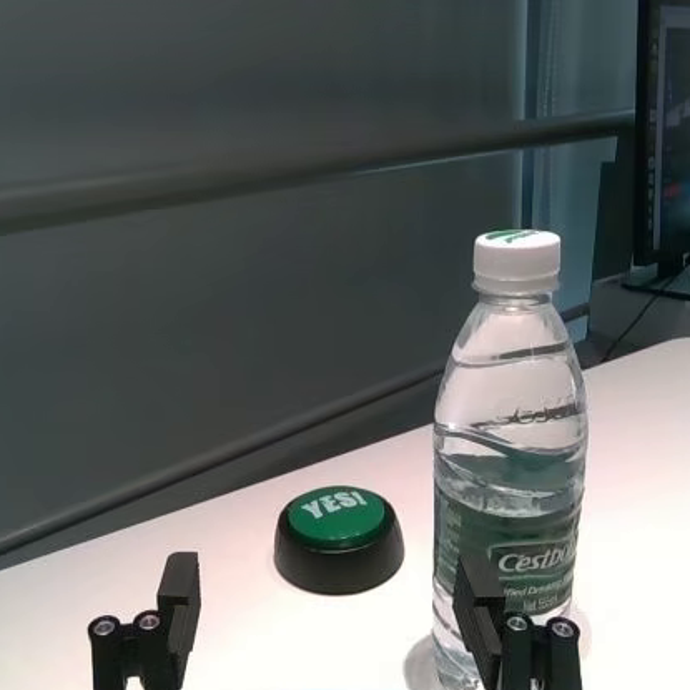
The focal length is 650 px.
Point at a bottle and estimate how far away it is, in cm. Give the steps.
Pixel: (511, 408)
Edges: (434, 470), (582, 471)
Apparent span = sqrt((582 - 434)^2 + (471 - 470)^2) = 148 px
True span ≈ 5.9 cm
Distance = focal length * true span / apparent span = 650 * 5.9 / 148 = 25.9 cm
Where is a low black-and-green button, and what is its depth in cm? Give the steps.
Pixel: (338, 546)
Edges: (276, 539), (401, 539)
Apparent span = 401 - 276 = 125 px
True span ≈ 8.0 cm
Distance = focal length * true span / apparent span = 650 * 8.0 / 125 = 41.6 cm
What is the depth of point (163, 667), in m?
0.134
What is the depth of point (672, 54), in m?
0.892
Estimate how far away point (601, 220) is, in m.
1.263
